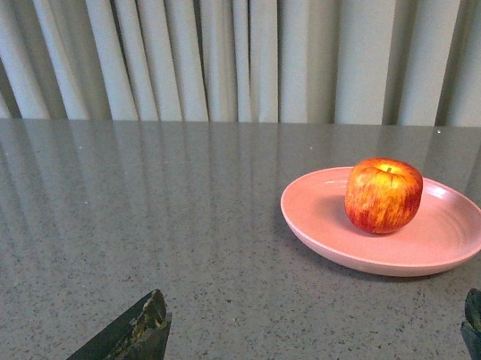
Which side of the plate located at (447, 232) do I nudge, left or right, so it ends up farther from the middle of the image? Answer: Left.
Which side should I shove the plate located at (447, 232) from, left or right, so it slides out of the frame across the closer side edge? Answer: Left.
